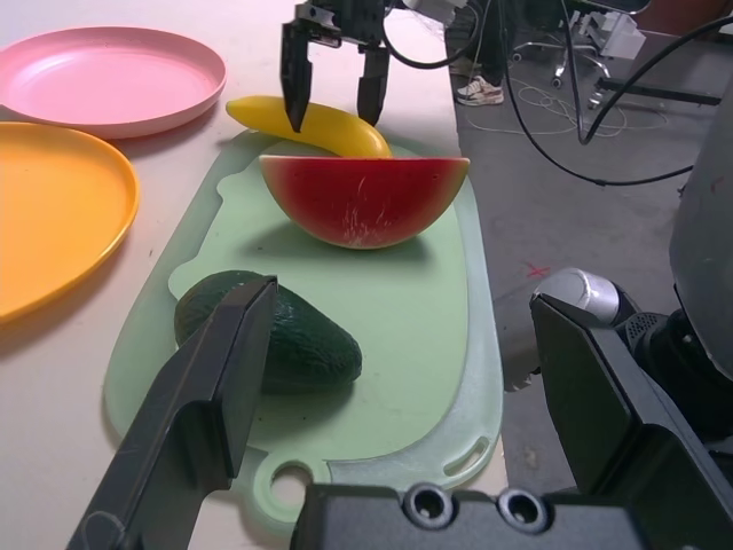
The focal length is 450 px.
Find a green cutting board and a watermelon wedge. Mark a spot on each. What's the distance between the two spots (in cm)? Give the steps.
Green cutting board: at (401, 297), depth ≈ 29.1 cm
Watermelon wedge: at (355, 203), depth ≈ 28.2 cm
Difference in the image plane ≈ 6.6 cm
Depth difference = 29.1 - 28.2 = 0.9 cm
Total distance = √(difference in the image plane² + depth difference²) = √(6.6² + 0.9²) = 6.7 cm
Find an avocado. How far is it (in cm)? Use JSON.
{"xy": [314, 355], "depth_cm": 20.8}
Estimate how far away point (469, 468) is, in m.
0.220
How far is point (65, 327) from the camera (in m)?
0.251
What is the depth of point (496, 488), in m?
0.216
